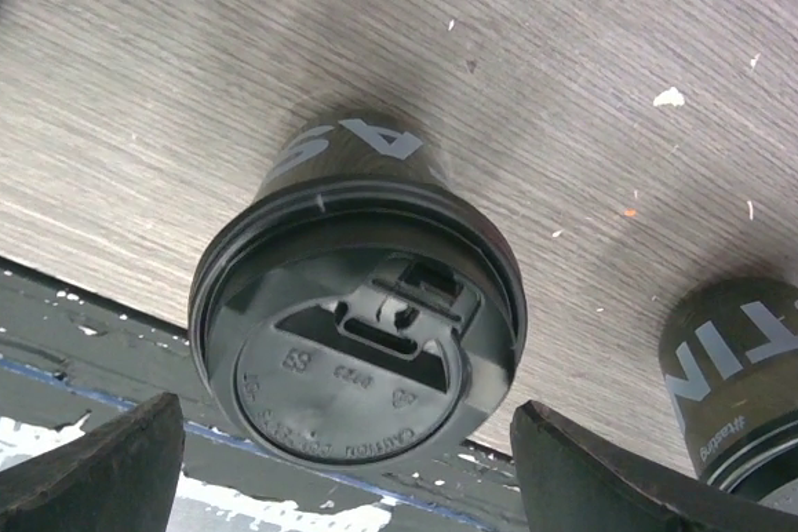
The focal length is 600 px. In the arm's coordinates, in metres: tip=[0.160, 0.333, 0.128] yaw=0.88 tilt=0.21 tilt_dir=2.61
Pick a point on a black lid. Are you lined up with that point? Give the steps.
Black lid: at (359, 319)
Going straight down, the gripper lands at: (347, 387)
Error right in the image: about 0.004 m
Error up in the image: about 0.022 m
Image right, in the arm's axes = (cos(yaw), sin(yaw)) = (cos(0.88), sin(0.88)) = (0.637, 0.771)
Image up, in the arm's axes = (-sin(yaw), cos(yaw)) = (-0.771, 0.637)
Move = error right * image right + error up * image up = 0.004 * (0.637, 0.771) + 0.022 * (-0.771, 0.637) = (-0.014, 0.017) m
Goal = tip + move = (0.160, 0.333) + (-0.014, 0.017) = (0.146, 0.350) m
Length of the move = sqrt((-0.014)^2 + 0.017^2) = 0.022 m
Lined up (within 0.02 m)? 0.022 >= 0.02, so no
